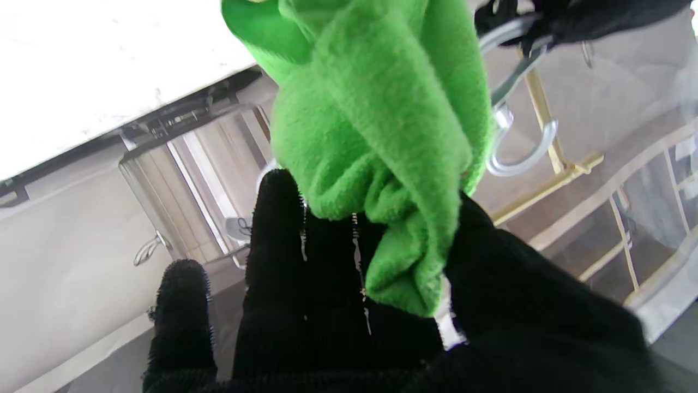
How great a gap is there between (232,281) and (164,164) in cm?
24.9

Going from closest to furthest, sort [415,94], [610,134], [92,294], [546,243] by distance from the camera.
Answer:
[415,94] < [92,294] < [546,243] < [610,134]

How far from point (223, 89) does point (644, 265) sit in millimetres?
1172

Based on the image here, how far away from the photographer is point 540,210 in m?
0.70

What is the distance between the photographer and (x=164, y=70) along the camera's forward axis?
0.39 metres

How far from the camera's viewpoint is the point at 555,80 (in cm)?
72.6

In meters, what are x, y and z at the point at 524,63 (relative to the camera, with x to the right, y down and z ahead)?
(0.131, -0.098, 0.210)

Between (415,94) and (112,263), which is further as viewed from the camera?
(112,263)

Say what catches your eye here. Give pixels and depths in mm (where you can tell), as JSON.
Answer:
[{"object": "towel", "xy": [382, 136]}, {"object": "palm", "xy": [338, 305], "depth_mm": 97}]

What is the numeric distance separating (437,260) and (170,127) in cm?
59.1

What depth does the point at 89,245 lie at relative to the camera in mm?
493

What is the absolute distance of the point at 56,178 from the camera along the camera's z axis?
19.01 inches

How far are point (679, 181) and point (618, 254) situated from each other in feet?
1.28

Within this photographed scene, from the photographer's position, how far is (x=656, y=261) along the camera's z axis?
84.2 centimetres

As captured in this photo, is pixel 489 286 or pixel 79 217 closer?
pixel 489 286

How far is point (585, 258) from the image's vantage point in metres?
0.74

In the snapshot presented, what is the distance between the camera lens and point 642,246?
823 mm

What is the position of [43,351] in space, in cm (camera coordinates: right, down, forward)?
(-46.3, 23.5, 45.4)
